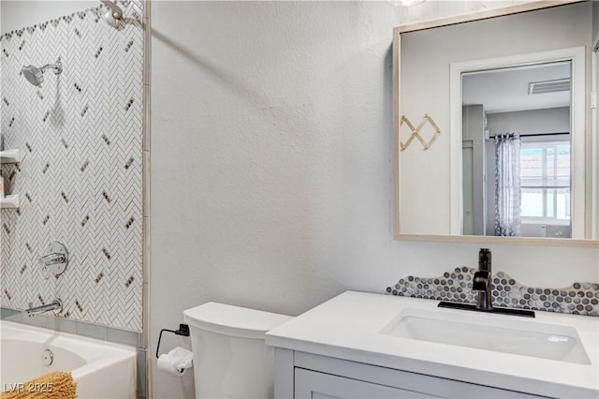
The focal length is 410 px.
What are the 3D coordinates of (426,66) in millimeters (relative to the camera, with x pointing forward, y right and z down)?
(1280, 396, -413)

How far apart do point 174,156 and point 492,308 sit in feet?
4.31

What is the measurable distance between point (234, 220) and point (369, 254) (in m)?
0.55

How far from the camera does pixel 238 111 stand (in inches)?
63.3

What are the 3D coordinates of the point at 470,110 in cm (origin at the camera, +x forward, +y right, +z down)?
(123, 51, -26)

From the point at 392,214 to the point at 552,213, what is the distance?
0.44 m

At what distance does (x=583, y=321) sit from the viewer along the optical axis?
1036 millimetres

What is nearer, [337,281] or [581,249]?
[581,249]

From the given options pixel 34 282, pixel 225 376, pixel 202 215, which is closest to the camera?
pixel 225 376

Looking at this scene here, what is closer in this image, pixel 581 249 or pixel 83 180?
pixel 581 249

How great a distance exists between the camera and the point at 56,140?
201 cm

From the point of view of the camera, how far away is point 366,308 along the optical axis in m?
1.17

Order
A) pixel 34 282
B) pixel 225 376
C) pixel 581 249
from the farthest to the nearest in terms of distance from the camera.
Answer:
pixel 34 282, pixel 225 376, pixel 581 249

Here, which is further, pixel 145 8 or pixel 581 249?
pixel 145 8

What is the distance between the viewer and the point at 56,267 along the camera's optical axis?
1.99m

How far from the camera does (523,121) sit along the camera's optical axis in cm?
116

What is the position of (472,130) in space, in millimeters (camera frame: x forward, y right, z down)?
(1231, 518, -206)

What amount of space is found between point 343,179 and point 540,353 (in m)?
0.75

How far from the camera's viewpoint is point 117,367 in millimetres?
1679

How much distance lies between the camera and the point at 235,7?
5.30 feet

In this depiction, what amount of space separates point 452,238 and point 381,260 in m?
0.24

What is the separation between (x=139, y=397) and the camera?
5.84 feet

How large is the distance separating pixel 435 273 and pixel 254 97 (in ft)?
3.00
